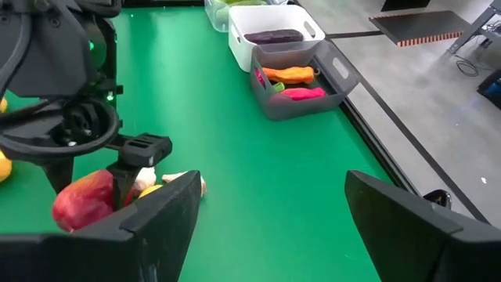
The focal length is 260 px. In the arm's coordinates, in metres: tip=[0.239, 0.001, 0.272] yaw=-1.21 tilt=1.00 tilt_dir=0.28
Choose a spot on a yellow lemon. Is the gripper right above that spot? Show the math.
Yellow lemon: at (5, 173)
Where the gripper would land: (231, 279)
Error right in the image ~ -0.314 m
Error up in the image ~ 0.114 m
Image right, in the arm's axes = (cos(yaw), sin(yaw)) = (cos(-1.21), sin(-1.21)) = (0.353, -0.936)
Image up, in the arm's axes = (-sin(yaw), cos(yaw)) = (0.936, 0.353)
Move = error right * image right + error up * image up = -0.314 * (0.353, -0.936) + 0.114 * (0.936, 0.353) = (-0.004, 0.334) m
New position = tip + move = (0.239, 0.001) + (-0.004, 0.334) = (0.235, 0.335) m
Length of the move = sqrt((-0.004)**2 + 0.334**2) = 0.334 m
Lined up (within 0.02 m)? 0.334 >= 0.02, so no
